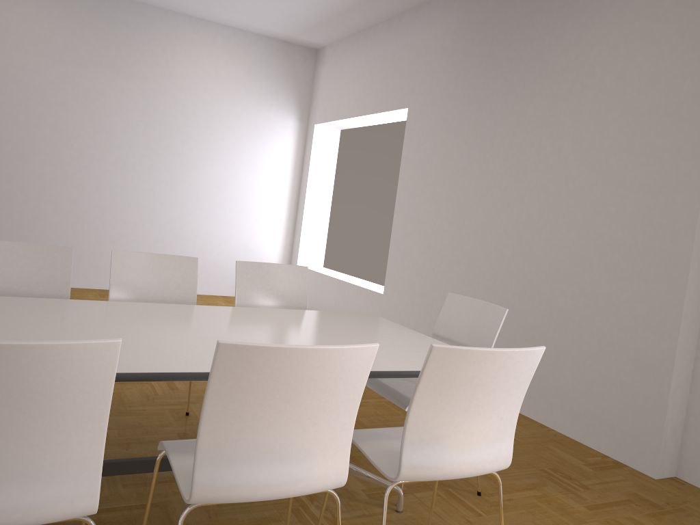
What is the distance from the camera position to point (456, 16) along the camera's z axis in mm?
5611

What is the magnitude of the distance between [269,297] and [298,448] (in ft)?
6.71

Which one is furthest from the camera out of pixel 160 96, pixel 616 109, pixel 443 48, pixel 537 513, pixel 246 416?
pixel 160 96

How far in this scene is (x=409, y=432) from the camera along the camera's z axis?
1.92 meters

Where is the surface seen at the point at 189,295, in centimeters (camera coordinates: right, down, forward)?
(-91, 26, 346)

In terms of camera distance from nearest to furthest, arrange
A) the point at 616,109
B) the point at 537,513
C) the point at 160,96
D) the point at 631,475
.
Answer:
the point at 537,513 → the point at 631,475 → the point at 616,109 → the point at 160,96

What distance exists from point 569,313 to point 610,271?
43cm

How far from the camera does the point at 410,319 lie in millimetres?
5828

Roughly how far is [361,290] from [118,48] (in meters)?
4.10

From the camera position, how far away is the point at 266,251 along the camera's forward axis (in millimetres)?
8367

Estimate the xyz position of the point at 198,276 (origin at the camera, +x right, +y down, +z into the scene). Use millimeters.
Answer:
(-1988, 351, 7959)

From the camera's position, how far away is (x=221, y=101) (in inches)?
309

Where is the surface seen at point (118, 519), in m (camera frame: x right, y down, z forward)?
(-0.89, 1.04, 2.34)

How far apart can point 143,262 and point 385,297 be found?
3.27 m

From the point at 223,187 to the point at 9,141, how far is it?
2.49 m

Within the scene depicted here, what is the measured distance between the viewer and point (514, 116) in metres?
4.81

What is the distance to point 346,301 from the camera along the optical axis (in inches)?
275

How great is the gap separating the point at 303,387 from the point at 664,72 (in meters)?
3.23

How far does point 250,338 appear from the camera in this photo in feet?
8.29

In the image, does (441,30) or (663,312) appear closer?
(663,312)

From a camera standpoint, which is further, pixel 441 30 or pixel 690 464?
pixel 441 30

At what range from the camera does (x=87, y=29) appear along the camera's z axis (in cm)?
704

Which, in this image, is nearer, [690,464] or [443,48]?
[690,464]
